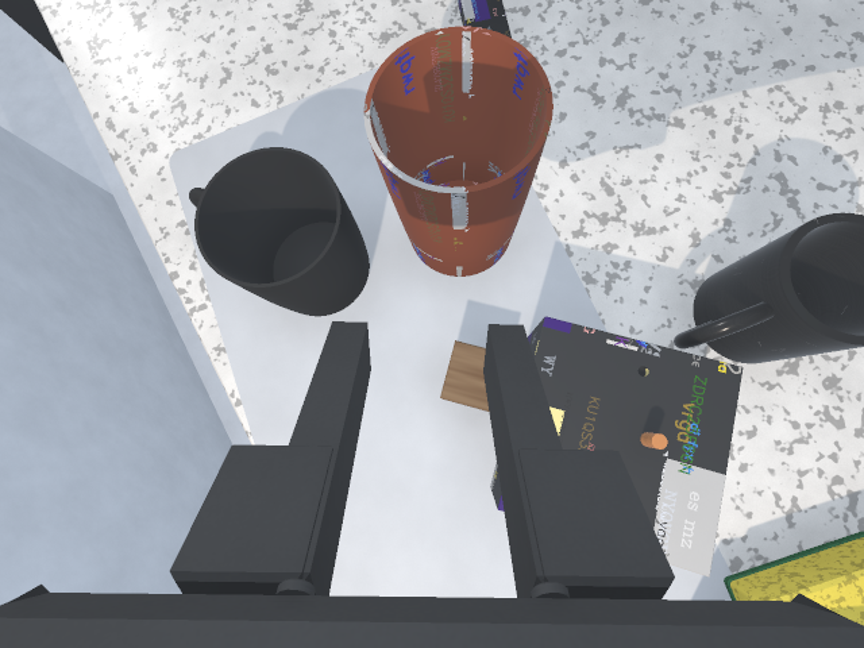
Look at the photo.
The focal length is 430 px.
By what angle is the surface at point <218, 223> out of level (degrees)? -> 90 degrees.
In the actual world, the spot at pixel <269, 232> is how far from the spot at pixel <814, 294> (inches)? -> 14.9 inches.
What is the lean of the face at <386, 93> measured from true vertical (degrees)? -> 0 degrees.
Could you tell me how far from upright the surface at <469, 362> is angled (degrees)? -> 90 degrees.
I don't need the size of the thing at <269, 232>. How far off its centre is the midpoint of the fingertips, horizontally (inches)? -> 5.3 inches.
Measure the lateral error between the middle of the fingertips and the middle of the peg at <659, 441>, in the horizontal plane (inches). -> 4.5 inches.
